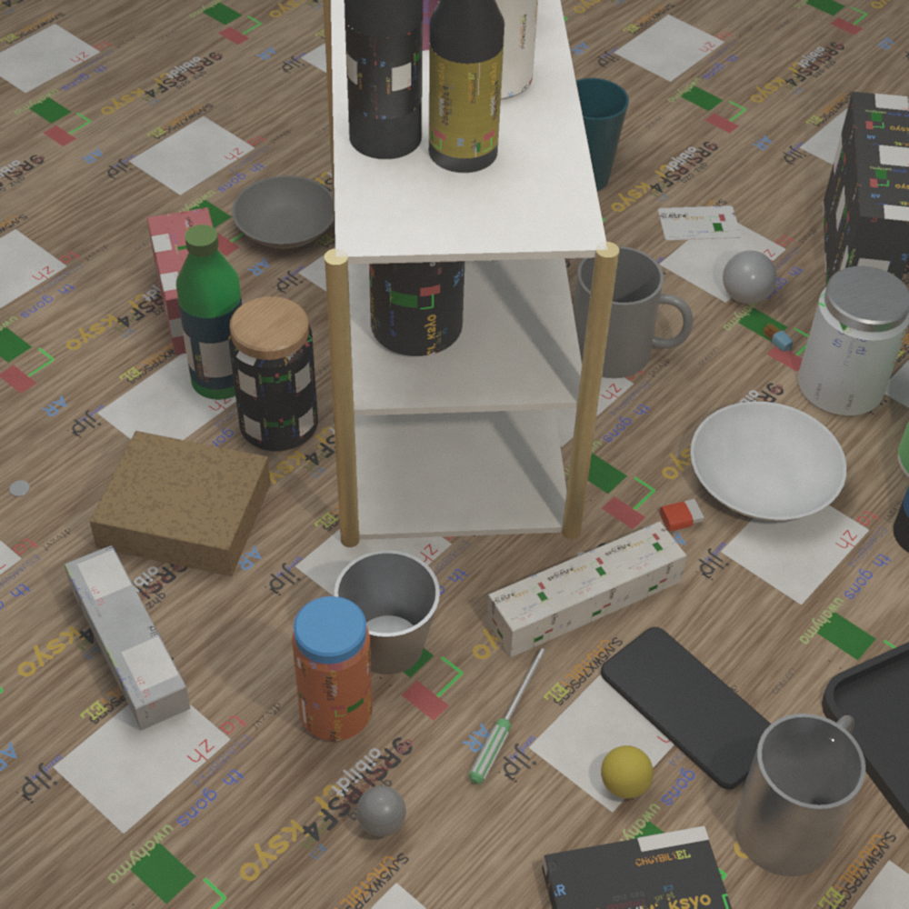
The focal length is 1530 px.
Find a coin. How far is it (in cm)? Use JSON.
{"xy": [19, 488], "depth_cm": 145.7}
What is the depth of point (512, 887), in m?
1.21
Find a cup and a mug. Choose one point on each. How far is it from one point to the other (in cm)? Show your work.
Cup: at (392, 605), depth ≈ 136.1 cm
Mug: at (806, 775), depth ≈ 124.5 cm
Difference in the image plane ≈ 36.4 cm
Depth difference = 136.1 - 124.5 = 11.6 cm
Straight-line distance = sqrt(difference in the image plane^2 + depth difference^2) = sqrt(36.4^2 + 11.6^2) = 38.2 cm
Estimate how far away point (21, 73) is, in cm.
188.7
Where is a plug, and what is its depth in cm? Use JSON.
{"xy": [778, 337], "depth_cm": 159.6}
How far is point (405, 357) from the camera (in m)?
1.33
